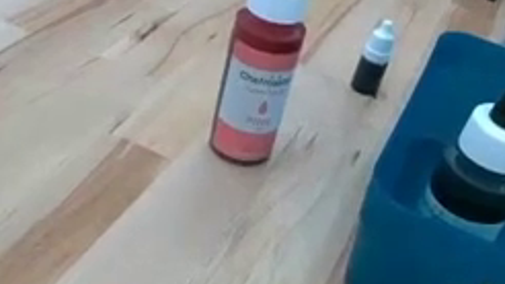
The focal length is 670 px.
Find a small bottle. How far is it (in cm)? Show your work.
Location: (265, 44)
Endpoints: (230, 38), (300, 53)
Span in the image = √((300 − 230)² + (53 − 38)²) = 72 px
Real span ≈ 3.4 cm
Distance = focal length × real span ÷ span in the image = 670 × 3.4 ÷ 72 = 31.6 cm
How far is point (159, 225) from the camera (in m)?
0.31
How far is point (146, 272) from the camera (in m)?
0.29
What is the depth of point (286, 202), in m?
0.34
